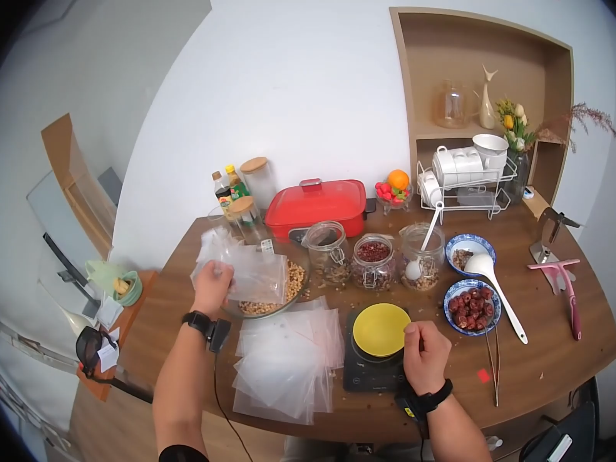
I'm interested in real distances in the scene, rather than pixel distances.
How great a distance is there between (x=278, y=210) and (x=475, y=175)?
62.9 centimetres

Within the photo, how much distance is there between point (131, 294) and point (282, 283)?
125.4 cm

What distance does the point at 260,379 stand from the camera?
44.8 cm

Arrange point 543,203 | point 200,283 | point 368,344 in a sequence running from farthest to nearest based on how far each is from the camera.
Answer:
1. point 543,203
2. point 200,283
3. point 368,344

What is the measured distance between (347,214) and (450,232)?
0.33m

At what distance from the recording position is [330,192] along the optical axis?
733mm

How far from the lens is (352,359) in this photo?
0.43 m

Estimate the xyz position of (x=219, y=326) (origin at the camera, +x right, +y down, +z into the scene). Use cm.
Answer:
(-17.6, 18.5, 41.4)

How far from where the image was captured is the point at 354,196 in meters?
0.72

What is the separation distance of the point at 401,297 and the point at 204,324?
44.6cm

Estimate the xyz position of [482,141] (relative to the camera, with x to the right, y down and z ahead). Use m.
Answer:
(0.505, -0.269, 0.518)

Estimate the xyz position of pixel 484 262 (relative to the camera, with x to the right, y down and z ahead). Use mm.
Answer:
(440, 79, 470)

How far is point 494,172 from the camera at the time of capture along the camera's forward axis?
1.721 ft

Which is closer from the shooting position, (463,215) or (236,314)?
(236,314)

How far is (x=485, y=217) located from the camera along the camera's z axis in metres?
0.64

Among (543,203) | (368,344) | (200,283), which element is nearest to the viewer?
(368,344)

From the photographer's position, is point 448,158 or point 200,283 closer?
point 200,283

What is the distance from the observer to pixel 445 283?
50.7cm

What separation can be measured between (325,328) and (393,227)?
16.50 inches

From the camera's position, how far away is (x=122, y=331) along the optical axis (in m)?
0.97

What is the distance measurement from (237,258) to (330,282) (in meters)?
0.28

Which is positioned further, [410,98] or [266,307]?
[410,98]

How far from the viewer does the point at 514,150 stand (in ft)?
1.71
